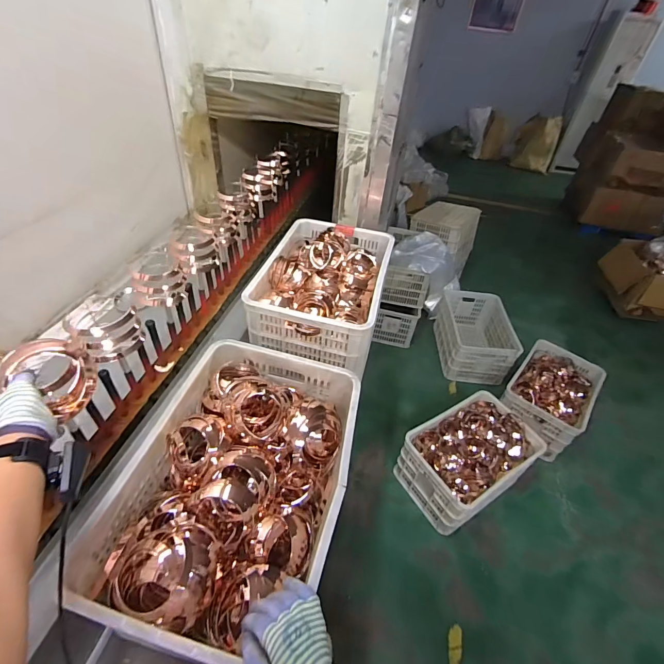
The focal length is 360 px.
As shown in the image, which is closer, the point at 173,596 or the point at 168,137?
the point at 173,596

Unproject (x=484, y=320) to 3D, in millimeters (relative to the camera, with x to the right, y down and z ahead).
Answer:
(1024, -78, 2422)

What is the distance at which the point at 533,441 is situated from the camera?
159.3 cm

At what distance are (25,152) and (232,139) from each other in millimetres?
1022

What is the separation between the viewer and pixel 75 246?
1060 mm

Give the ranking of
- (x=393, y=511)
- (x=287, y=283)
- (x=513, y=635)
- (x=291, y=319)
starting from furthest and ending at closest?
(x=393, y=511) > (x=513, y=635) > (x=287, y=283) > (x=291, y=319)

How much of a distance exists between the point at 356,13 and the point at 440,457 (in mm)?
1515

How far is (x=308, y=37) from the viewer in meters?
1.08

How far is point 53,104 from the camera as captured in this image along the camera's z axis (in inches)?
35.70

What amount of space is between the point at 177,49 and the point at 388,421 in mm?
1788

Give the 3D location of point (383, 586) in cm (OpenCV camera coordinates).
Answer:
(20.1, 98.6, 140.1)

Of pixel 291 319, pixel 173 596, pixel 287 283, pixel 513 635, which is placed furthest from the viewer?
pixel 513 635

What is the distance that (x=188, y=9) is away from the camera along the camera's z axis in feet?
3.56

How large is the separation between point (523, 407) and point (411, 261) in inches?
37.94

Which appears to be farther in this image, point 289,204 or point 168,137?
point 289,204

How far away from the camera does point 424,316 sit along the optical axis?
8.343 ft

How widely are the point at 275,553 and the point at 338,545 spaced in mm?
912

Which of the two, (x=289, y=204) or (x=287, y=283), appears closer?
(x=287, y=283)

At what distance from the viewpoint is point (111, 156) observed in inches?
43.73

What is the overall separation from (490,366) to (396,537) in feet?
3.56

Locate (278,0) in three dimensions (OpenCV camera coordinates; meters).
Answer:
(-0.155, -0.951, 1.038)

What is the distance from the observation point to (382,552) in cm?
147.0

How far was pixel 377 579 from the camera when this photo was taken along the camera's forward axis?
4.648 feet
